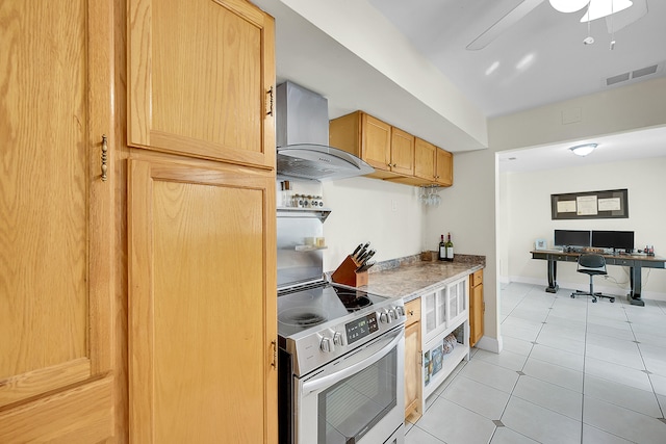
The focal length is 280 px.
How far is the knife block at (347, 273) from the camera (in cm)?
212.7
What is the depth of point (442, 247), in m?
3.28
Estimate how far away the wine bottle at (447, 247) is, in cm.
322.9
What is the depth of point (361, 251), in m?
2.19
